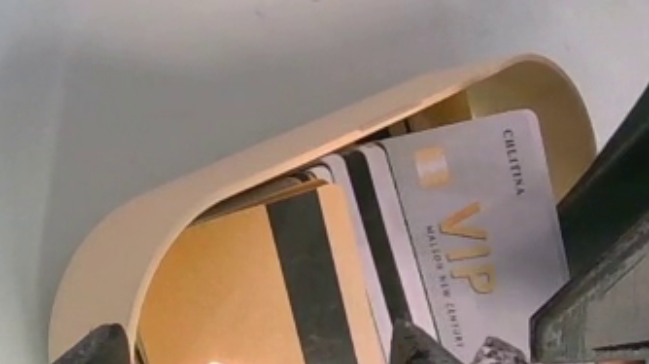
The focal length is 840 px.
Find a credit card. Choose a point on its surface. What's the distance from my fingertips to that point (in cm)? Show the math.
Where the fingertips would meet: at (257, 346), depth ≈ 14.9 cm
Credit card: at (471, 166), depth ≈ 21.1 cm
Ahead = object depth - fingertip depth = 21.1 - 14.9 = 6.2 cm
Right of the fingertips ≈ 5.3 cm
Down from the fingertips ≈ -3.8 cm
Total distance = √(ahead² + right² + down²) = √(6.2² + 5.3² + (-3.8)²) = 9.0 cm
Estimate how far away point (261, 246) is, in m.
0.189
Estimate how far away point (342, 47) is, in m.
0.261
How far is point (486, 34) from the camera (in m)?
0.312
